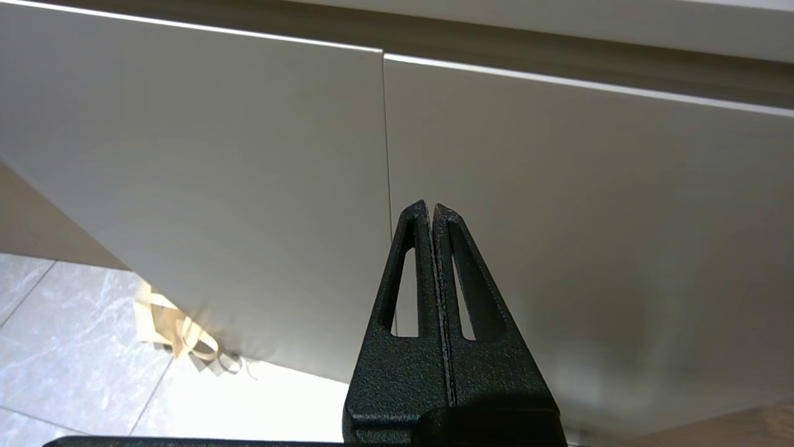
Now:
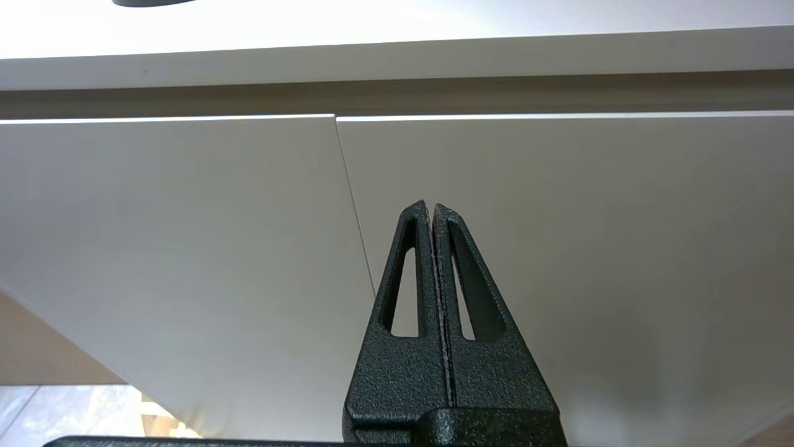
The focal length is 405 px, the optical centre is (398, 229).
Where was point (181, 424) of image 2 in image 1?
[187, 318]
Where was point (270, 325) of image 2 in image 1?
[282, 248]
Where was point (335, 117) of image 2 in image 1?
[382, 53]
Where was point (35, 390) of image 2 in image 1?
[51, 264]
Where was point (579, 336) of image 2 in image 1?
[586, 307]
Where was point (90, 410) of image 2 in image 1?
[103, 290]
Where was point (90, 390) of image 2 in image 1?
[103, 272]
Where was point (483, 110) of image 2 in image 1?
[549, 71]
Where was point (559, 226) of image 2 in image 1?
[597, 205]
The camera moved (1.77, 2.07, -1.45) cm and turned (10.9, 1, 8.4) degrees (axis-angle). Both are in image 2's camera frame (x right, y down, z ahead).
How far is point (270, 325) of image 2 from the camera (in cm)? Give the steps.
Match in image 1: (282, 248)
Lens distortion: small
Corrected for the turn = (282, 248) rotated by (-10.9, -1, -8.4) degrees = (280, 345)
Disparity in y = 345 - 325 = 20 px
Pixels from centre = 345 - 229 = 116 px
Depth = (focal length × move down - pixels from centre × move ahead) / disparity = (405 × 2.07 - 116 × (-1.45)) / 20 = (838.35 - (-168.2)) / 20 = 1006.55 / 20 = 50.3 cm
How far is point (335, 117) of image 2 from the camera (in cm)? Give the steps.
Match in image 1: (382, 53)
Lens distortion: small
Corrected for the turn = (382, 53) rotated by (-10.9, -1, -8.4) degrees = (357, 143)
Disparity in y = 143 - 117 = 26 px
Pixels from centre = 143 - 229 = -86 px
Depth = (focal length × move down - pixels from centre × move ahead) / disparity = (405 × 2.07 - (-86) × (-1.45)) / 26 = (838.35 - 124.7) / 26 = 713.65 / 26 = 27.4 cm
